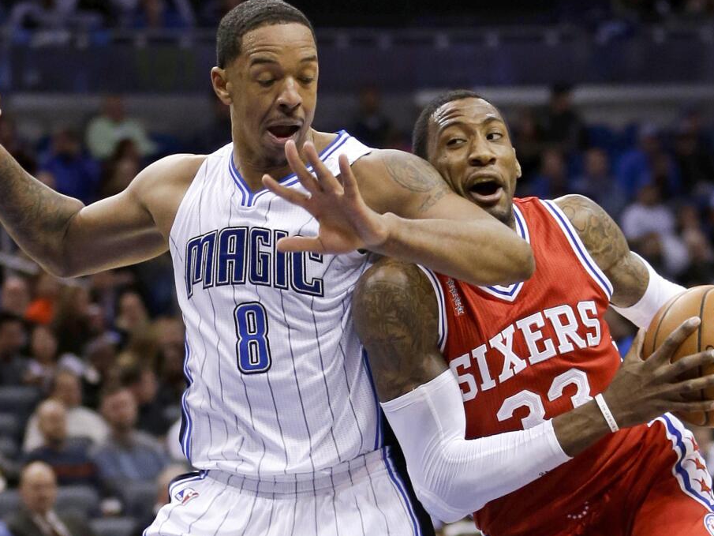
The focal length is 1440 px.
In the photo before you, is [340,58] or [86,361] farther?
[340,58]

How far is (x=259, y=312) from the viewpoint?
3.97 meters

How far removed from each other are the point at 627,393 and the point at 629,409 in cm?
4

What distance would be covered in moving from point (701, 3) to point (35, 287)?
910 centimetres

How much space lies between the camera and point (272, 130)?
13.2 feet

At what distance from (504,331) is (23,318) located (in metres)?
6.86

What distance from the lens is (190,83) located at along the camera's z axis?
14.6m

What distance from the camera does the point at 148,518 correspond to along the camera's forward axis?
869 centimetres

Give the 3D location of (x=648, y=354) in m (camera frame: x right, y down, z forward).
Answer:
(0.79, 0.23, 3.88)

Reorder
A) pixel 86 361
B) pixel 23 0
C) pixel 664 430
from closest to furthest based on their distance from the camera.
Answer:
pixel 664 430, pixel 86 361, pixel 23 0

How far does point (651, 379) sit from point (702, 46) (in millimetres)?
12550

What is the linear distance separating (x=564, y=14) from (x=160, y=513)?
41.5ft

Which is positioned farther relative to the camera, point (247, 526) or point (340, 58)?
point (340, 58)

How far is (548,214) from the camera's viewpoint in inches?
175

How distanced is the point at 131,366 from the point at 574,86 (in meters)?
7.14

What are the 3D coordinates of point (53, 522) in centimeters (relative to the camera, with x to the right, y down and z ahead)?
(-174, 146, 826)

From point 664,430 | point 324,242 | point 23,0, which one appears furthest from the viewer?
point 23,0

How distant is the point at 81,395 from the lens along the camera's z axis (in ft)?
32.2

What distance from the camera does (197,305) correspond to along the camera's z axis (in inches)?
162

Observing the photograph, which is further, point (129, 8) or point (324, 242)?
point (129, 8)

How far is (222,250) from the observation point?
4.06 meters

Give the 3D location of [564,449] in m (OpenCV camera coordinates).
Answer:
(0.56, 0.49, 3.85)

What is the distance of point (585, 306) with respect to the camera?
424 centimetres
